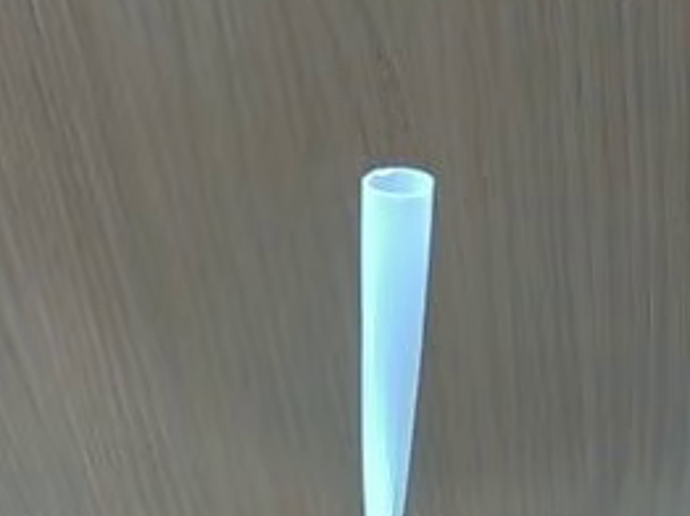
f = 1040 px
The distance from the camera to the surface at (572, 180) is 27.2 centimetres.
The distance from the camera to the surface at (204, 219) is 25.7 centimetres.
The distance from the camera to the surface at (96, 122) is 24.4 centimetres.
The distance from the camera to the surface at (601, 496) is 31.2 centimetres.
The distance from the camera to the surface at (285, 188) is 25.8 centimetres.
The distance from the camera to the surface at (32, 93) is 23.9 centimetres.
